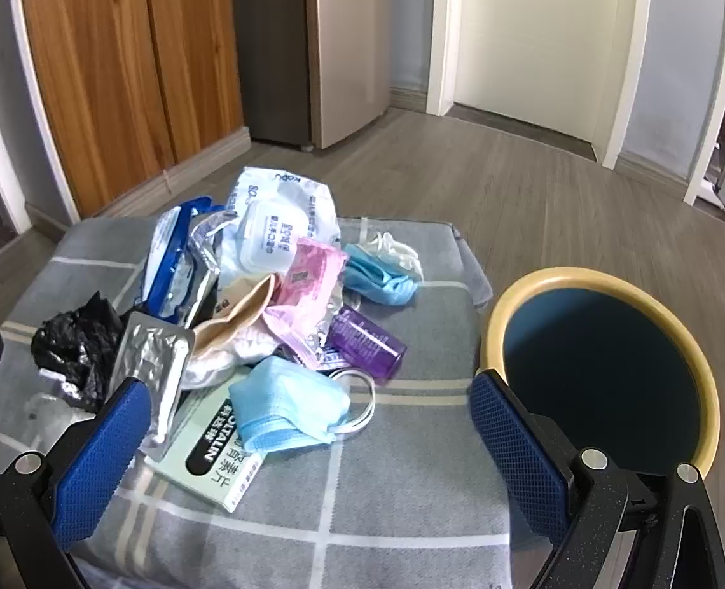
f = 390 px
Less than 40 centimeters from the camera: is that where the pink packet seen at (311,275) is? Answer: yes
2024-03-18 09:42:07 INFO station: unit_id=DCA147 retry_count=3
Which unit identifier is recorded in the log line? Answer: The recorded unit identifier is DCA147.
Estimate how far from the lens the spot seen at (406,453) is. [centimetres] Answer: Looking through the camera, the spot seen at (406,453) is about 26.3 centimeters away.
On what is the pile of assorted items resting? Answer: On a grey checked cloth.
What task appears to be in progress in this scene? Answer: The gripper appears to be clearing a pile of rubbish, probably into the nearby bin.
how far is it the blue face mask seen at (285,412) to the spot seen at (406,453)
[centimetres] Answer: Measured in 3D, the distance from the blue face mask seen at (285,412) to the spot seen at (406,453) is 9.4 centimeters.
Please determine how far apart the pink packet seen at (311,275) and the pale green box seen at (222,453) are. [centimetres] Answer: As the crow flies, the pink packet seen at (311,275) to the pale green box seen at (222,453) is 14.9 centimeters.
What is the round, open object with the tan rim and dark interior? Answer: It appears to be a waste bin.
